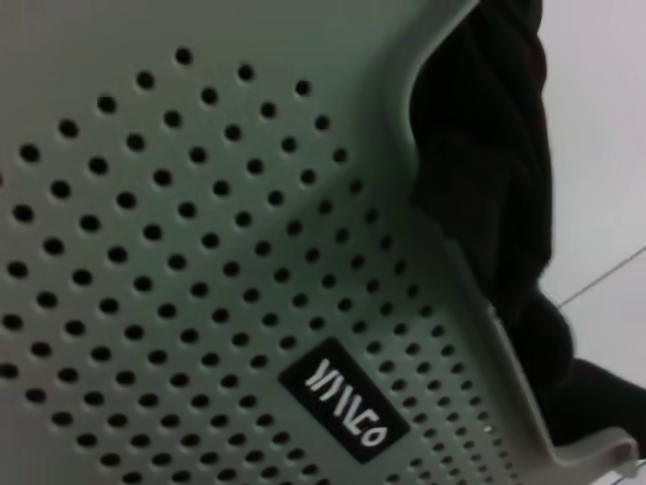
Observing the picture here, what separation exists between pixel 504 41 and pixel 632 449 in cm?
18.7

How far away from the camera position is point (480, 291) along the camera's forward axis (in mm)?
178

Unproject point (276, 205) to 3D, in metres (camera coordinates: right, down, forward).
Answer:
(-0.010, -0.010, 0.156)

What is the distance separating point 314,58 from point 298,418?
10.8 cm

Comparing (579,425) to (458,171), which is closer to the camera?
(458,171)

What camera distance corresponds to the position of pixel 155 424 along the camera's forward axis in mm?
173

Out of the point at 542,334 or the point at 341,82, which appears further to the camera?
the point at 542,334

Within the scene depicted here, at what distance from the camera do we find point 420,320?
0.627 ft

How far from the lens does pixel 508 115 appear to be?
146 mm

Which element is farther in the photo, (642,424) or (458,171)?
(642,424)

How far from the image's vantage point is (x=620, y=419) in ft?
0.83

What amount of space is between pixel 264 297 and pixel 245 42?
0.07m

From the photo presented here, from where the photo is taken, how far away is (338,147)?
0.507 feet

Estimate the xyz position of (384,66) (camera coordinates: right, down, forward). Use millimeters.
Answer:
(16, -43, 148)

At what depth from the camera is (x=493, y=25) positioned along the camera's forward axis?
0.15 m

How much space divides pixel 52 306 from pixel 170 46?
6.7 centimetres

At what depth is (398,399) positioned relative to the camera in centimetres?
20.3
